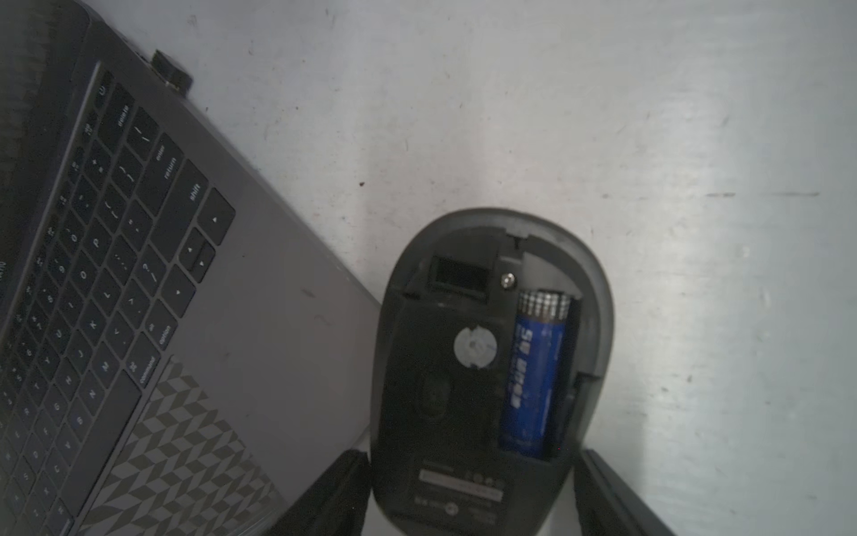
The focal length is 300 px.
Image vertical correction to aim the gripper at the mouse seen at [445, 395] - up
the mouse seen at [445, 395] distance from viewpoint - 8.2 cm
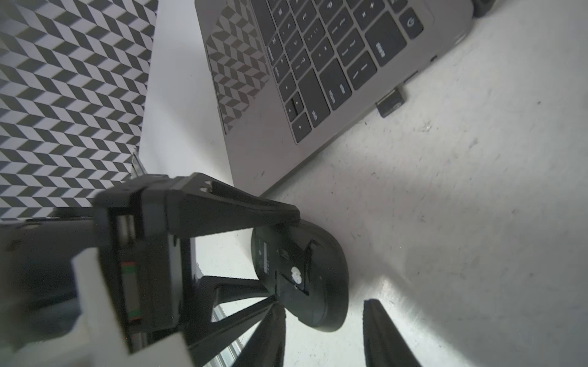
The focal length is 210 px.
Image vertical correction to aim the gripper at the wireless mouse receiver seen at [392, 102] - up
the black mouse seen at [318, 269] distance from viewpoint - 12.6 cm
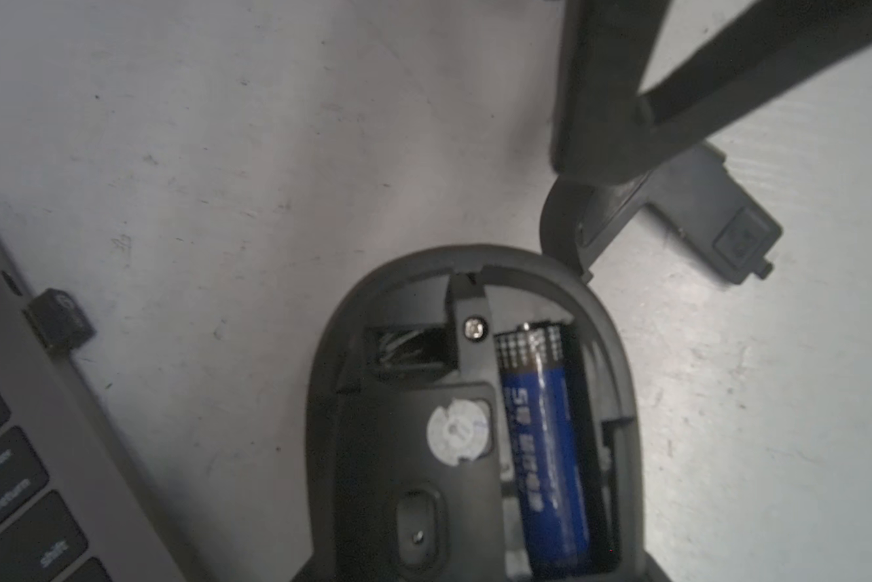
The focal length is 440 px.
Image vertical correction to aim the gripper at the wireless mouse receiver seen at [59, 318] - up
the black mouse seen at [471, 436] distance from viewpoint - 8.4 cm
